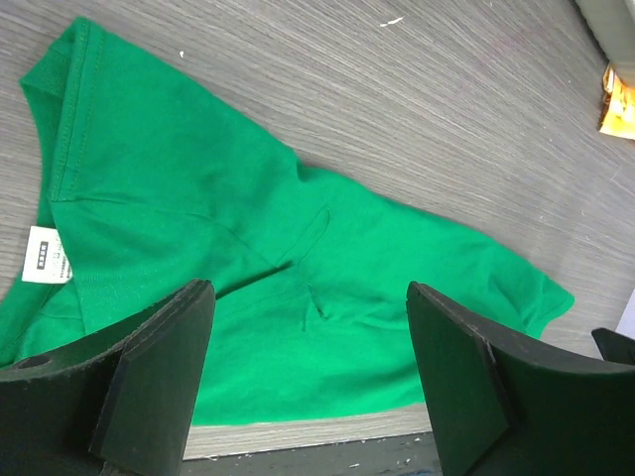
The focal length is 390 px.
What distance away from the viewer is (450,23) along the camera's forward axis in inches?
12.57

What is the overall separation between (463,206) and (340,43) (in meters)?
0.20

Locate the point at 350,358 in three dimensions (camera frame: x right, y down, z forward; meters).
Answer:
(0.030, 0.110, 0.361)

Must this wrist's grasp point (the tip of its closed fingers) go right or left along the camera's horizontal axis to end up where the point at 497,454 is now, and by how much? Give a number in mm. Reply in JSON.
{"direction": "right", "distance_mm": 39}

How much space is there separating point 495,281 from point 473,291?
0.123ft

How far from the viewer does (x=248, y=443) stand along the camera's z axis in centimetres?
33.5

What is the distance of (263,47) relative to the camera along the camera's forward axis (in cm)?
25.0

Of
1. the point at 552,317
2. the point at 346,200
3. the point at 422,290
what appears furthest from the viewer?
the point at 552,317

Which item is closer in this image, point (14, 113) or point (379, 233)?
point (14, 113)

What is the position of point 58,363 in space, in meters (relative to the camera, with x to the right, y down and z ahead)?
(-0.046, 0.022, 0.069)

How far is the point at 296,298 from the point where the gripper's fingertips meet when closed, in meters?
0.13

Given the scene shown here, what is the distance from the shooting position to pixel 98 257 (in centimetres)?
21.8

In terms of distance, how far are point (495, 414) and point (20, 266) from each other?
247mm

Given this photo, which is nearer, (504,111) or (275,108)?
(275,108)

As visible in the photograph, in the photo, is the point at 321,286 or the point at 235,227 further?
the point at 321,286

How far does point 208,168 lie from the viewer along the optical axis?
0.756 ft

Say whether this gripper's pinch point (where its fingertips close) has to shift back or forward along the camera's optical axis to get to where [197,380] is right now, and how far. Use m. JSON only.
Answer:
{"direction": "back", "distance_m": 0.024}

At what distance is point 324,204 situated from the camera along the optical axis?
27.5cm

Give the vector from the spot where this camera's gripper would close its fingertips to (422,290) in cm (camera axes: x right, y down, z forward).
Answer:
(3.7, -0.2, -2.1)

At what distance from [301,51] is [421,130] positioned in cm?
12.8

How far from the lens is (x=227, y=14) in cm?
23.4

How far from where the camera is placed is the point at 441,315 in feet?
0.35

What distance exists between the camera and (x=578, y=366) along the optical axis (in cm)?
6.4

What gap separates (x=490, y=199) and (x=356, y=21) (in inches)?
9.14

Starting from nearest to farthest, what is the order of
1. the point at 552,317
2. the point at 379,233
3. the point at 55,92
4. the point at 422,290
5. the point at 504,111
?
the point at 422,290, the point at 55,92, the point at 379,233, the point at 504,111, the point at 552,317

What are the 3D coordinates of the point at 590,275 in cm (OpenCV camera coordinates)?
(40.6, 5.2, 57.5)

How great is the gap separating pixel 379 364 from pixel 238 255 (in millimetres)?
200
